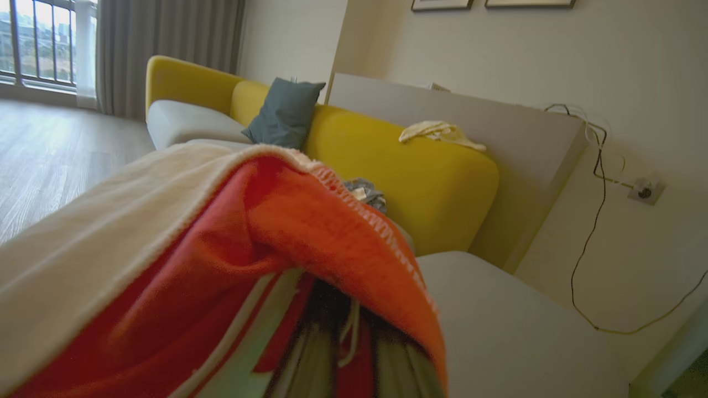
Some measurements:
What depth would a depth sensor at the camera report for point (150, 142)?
2.05 metres.
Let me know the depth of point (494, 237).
1.04 metres.
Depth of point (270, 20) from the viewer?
2.41 metres.
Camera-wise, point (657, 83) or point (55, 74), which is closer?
Point (657, 83).
